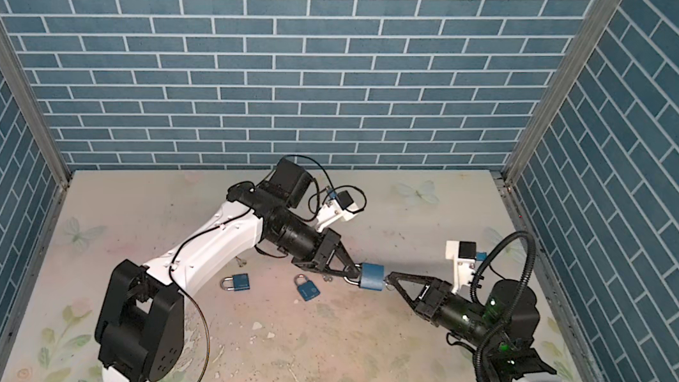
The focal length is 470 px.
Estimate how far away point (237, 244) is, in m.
0.639
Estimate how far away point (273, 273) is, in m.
1.042
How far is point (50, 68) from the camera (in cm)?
103.1
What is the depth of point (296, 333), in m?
0.955
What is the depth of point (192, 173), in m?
1.257
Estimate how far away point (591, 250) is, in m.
0.971
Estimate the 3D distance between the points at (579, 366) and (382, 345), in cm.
39.0
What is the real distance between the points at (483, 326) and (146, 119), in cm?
85.7
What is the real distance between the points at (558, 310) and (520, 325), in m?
0.505
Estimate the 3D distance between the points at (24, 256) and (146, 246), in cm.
28.7
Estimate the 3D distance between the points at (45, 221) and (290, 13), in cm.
78.5
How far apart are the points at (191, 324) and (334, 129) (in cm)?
57.6
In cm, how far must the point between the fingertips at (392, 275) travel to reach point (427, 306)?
10.3
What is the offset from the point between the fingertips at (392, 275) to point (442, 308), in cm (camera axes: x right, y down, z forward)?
5.8, 4.1, -7.7
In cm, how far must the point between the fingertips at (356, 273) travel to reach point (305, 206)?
14.6
